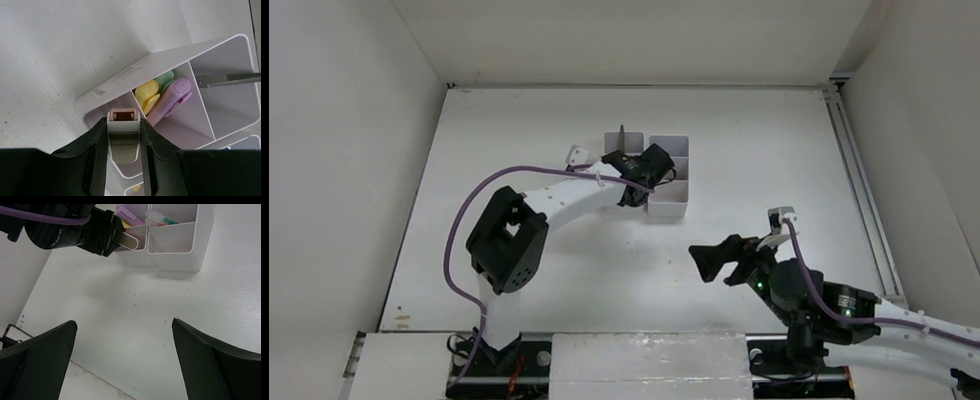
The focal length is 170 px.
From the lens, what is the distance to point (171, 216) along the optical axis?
351 millimetres

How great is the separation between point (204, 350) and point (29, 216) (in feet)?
0.68

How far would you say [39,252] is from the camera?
0.75 m

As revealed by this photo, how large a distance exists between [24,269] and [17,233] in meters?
0.62

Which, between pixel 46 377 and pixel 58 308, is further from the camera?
pixel 58 308

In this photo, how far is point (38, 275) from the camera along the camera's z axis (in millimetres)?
757

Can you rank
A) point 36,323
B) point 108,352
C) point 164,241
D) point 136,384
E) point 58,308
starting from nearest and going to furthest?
1. point 136,384
2. point 164,241
3. point 108,352
4. point 58,308
5. point 36,323

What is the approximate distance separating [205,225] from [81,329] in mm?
386

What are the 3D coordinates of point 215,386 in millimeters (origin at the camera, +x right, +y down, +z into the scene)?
(38, 38, 75)

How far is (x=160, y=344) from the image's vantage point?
33.1cm

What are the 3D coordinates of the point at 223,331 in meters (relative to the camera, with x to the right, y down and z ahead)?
(0.158, 0.049, 0.281)

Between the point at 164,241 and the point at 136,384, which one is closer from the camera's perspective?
the point at 136,384

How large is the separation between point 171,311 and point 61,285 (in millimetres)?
432

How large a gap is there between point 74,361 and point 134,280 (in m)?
0.26

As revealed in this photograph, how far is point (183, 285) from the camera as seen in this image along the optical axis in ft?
1.15

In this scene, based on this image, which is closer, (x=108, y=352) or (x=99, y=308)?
(x=108, y=352)

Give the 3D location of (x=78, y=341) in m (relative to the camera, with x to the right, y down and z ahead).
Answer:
(-0.142, 0.107, 0.454)

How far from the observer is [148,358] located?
1.092ft

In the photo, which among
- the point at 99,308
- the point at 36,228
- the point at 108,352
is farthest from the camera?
the point at 99,308

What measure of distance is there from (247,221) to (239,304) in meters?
0.18

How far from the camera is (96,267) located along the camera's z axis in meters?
0.53

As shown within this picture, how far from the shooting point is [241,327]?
270 millimetres

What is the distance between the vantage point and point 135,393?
0.32 metres
